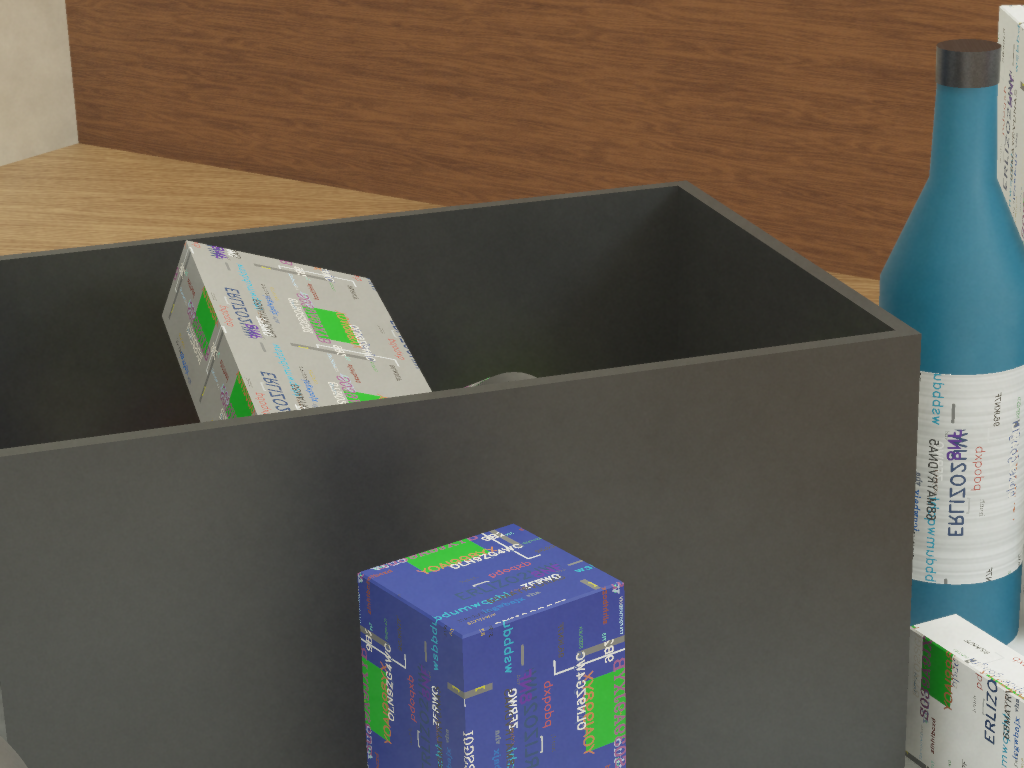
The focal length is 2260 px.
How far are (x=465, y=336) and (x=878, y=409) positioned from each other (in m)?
0.275

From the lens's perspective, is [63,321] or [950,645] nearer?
[950,645]

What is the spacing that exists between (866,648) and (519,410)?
20.0 cm

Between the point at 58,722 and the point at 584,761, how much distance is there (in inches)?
8.24

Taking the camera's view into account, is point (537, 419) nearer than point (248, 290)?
Yes

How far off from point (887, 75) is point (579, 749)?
3372mm

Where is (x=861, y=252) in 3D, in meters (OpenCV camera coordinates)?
(0.646, -0.243, 4.173)

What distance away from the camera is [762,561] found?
3.071 feet

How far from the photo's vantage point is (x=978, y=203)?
1.069 metres

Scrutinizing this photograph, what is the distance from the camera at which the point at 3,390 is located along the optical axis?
107.6cm

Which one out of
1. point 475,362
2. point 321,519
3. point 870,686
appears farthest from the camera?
point 475,362

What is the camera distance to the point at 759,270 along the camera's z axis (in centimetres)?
105.9

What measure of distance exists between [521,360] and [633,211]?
0.095 meters

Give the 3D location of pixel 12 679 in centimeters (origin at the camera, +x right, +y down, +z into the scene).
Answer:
(-18.8, 11.1, 85.2)

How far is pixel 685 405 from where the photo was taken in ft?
2.957

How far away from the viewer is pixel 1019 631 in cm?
115.4

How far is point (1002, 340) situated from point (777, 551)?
0.678 feet

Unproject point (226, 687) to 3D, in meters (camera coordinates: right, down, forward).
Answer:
(-0.111, 0.118, 0.880)

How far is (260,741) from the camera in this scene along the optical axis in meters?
0.892

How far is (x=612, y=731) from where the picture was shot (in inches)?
31.61

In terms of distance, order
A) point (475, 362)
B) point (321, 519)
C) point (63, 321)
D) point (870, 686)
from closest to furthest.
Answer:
point (321, 519)
point (870, 686)
point (63, 321)
point (475, 362)

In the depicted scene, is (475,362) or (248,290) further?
(475,362)

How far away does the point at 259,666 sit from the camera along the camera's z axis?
88.2 cm
